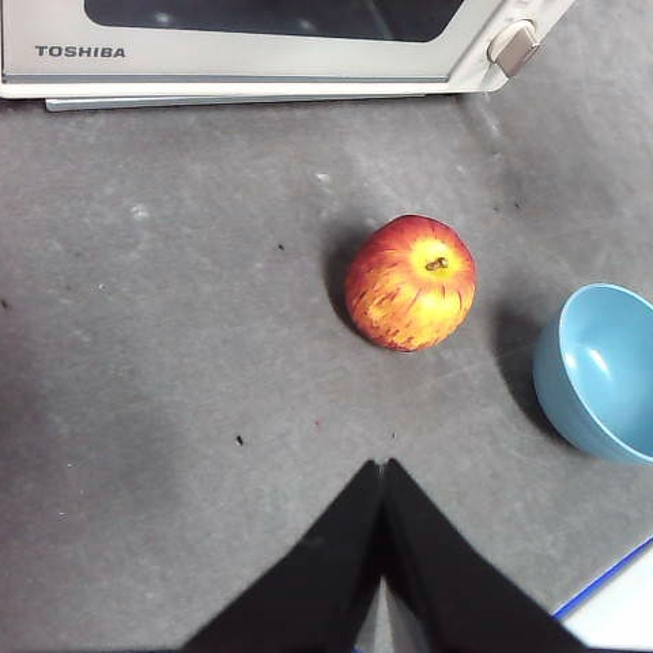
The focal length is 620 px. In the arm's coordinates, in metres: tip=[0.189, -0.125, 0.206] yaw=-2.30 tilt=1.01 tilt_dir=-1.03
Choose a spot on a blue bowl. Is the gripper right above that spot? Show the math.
Blue bowl: pixel (615, 373)
Going straight down, the gripper lands at: (201, 621)
Error right in the picture: about 0.263 m
Error up in the picture: about 0.173 m
Picture right, in the arm's axes = (cos(yaw), sin(yaw)) = (cos(-2.30), sin(-2.30)) = (-0.666, -0.746)
Picture up, in the arm's axes = (-sin(yaw), cos(yaw)) = (0.746, -0.666)
Move = error right * picture right + error up * picture up = 0.263 * (-0.666, -0.746) + 0.173 * (0.746, -0.666) = (-0.046, -0.311) m
New position = tip + move = (0.189, -0.125) + (-0.046, -0.311) = (0.143, -0.436) m
Distance to move = sqrt((-0.046)^2 + (-0.311)^2) = 0.314 m
Lined up (within 0.02 m)? 0.314 >= 0.02, so no
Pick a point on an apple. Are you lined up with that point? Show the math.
Apple: pixel (410, 279)
Going straight down, the gripper lands at: (201, 621)
Error right in the picture: about 0.073 m
Error up in the picture: about 0.162 m
Picture right, in the arm's axes = (cos(yaw), sin(yaw)) = (cos(-2.30), sin(-2.30)) = (-0.666, -0.746)
Picture up, in the arm's axes = (-sin(yaw), cos(yaw)) = (0.746, -0.666)
Move = error right * picture right + error up * picture up = 0.073 * (-0.666, -0.746) + 0.162 * (0.746, -0.666) = (0.072, -0.162) m
New position = tip + move = (0.189, -0.125) + (0.072, -0.162) = (0.261, -0.287) m
Distance to move = sqrt(0.072^2 + (-0.162)^2) = 0.177 m
Lined up (within 0.02 m)? 0.177 >= 0.02, so no
